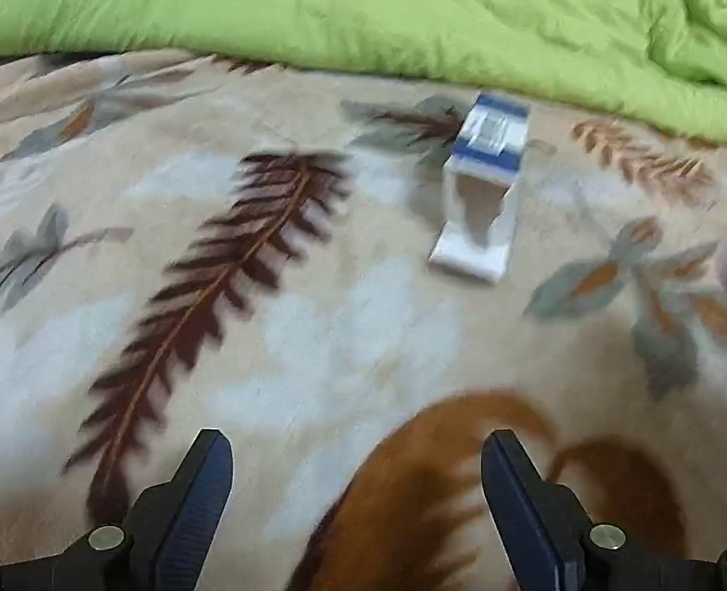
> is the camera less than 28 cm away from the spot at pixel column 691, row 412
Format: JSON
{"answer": true}
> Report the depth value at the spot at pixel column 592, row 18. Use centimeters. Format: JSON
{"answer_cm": 48}
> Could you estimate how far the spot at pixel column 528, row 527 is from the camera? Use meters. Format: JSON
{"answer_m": 0.07}
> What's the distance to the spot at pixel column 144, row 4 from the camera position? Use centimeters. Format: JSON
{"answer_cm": 36}
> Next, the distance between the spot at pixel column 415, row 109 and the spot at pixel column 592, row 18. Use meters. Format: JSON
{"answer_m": 0.32}
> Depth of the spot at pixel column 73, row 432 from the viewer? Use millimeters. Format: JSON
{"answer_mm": 126}
